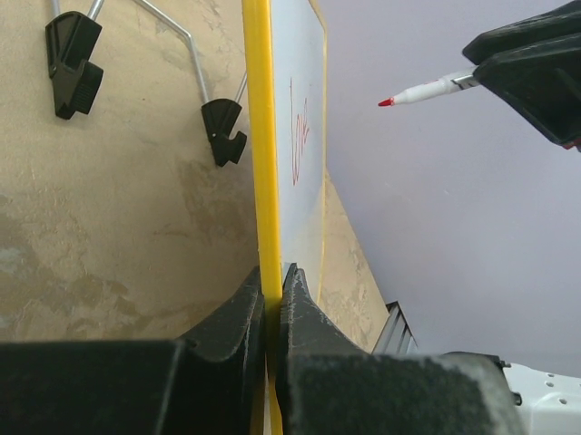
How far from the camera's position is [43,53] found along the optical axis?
0.763 ft

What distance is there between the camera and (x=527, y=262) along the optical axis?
1.913 feet

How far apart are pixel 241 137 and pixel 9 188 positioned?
19.9 centimetres

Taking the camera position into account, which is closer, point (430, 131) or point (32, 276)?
point (32, 276)

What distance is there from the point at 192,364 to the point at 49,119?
0.243 meters

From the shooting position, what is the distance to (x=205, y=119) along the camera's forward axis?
36.4cm

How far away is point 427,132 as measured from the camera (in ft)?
2.027

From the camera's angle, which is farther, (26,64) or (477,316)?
(477,316)

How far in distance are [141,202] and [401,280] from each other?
1.754 ft

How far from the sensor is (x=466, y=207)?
609 mm

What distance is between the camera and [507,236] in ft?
1.935

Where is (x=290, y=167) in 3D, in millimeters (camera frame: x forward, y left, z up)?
(124, 2, 19)

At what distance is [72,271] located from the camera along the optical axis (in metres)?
0.195

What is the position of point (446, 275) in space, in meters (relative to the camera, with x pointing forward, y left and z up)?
(0.638, -0.271, -0.099)

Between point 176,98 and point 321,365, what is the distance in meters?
0.352

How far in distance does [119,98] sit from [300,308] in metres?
0.260

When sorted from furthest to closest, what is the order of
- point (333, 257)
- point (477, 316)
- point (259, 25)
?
point (477, 316) → point (333, 257) → point (259, 25)

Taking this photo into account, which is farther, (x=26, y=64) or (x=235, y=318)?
(x=26, y=64)

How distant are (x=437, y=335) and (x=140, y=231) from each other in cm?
59.4

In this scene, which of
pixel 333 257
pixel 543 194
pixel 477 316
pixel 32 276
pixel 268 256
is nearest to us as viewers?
pixel 268 256

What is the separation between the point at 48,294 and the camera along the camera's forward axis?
18.0cm

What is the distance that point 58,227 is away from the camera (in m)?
0.198

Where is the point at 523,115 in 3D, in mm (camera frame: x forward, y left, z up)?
(193, -125, 58)
